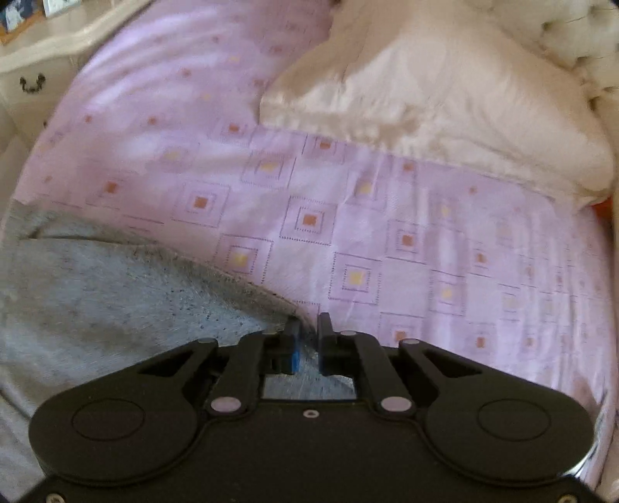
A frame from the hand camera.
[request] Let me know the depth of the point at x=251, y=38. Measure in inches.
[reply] 11.4 inches.
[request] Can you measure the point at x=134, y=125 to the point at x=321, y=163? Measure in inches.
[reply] 7.1 inches.
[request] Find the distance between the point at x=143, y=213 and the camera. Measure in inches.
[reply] 7.5 inches.
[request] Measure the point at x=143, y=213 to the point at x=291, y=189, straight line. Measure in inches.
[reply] 4.6 inches.
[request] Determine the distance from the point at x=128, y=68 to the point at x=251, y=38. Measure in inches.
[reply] 6.3 inches.
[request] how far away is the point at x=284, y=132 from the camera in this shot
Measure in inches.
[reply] 9.6 inches.
